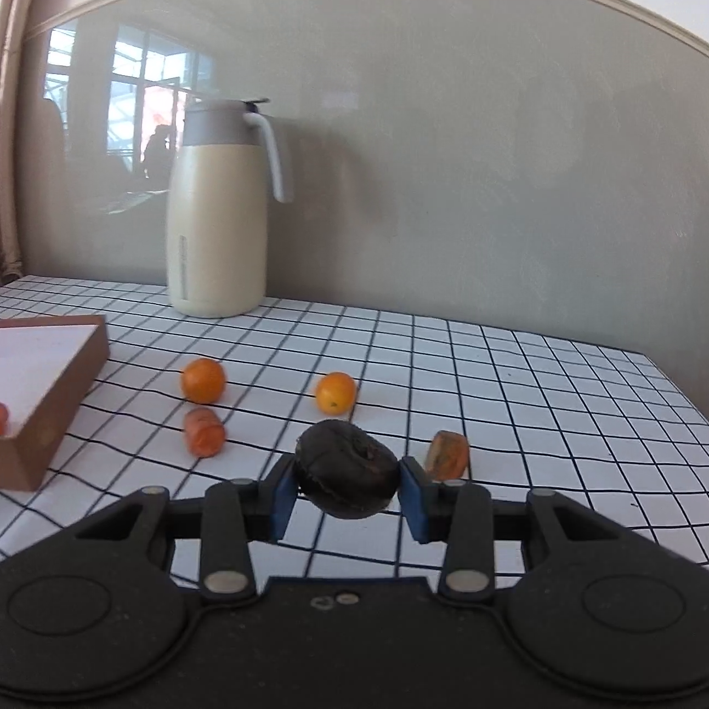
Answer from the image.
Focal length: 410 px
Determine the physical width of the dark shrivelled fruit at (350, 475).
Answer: 3.7 centimetres.
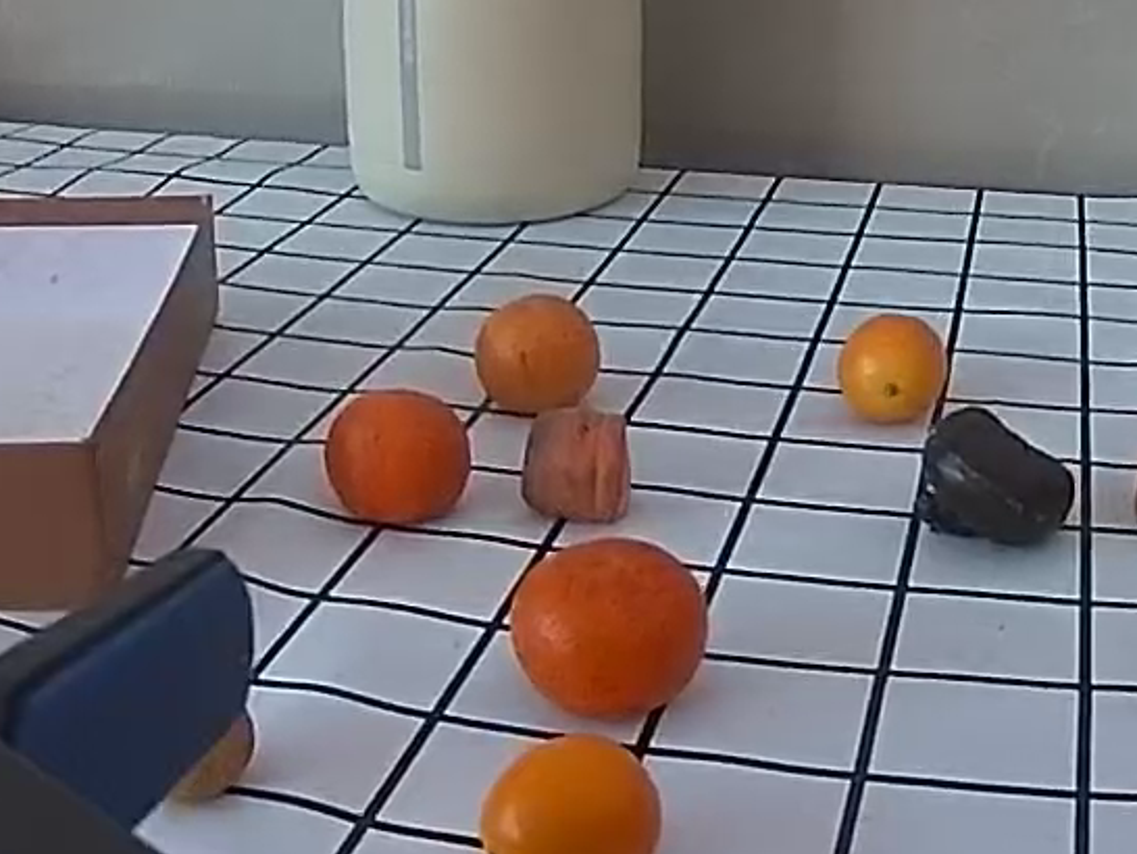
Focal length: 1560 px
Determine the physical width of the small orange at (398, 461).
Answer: 4.0 centimetres.
